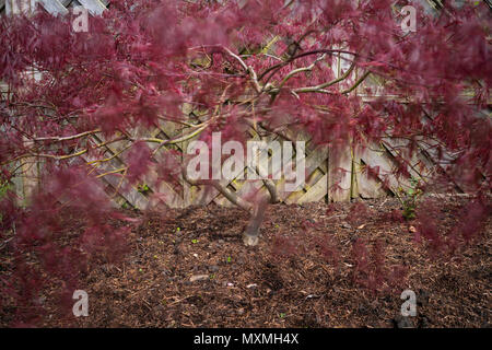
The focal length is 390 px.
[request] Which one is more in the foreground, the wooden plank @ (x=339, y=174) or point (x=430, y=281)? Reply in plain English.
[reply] In the depth comparison of the wooden plank @ (x=339, y=174) and point (x=430, y=281), the closer one is point (x=430, y=281).
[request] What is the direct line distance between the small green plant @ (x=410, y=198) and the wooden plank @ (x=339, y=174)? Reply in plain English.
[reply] The small green plant @ (x=410, y=198) and the wooden plank @ (x=339, y=174) are 1.1 feet apart.
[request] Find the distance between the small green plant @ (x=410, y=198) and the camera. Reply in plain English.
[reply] The z-distance from the camera to the small green plant @ (x=410, y=198) is 6.0 feet.
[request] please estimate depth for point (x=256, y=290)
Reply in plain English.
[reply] The camera is separated from point (x=256, y=290) by 4.3 feet.
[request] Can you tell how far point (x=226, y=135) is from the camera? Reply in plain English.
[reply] Along the camera's viewing axis, point (x=226, y=135) is 3.3 feet out.
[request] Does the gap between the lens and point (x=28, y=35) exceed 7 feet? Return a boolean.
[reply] false
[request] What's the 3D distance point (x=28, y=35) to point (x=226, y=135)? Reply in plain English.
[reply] Measured in 3D, the distance from point (x=28, y=35) to point (x=226, y=135) is 2.1 feet.
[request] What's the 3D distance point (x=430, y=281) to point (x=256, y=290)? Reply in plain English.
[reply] The 3D distance between point (x=430, y=281) and point (x=256, y=290) comes to 2.0 feet.
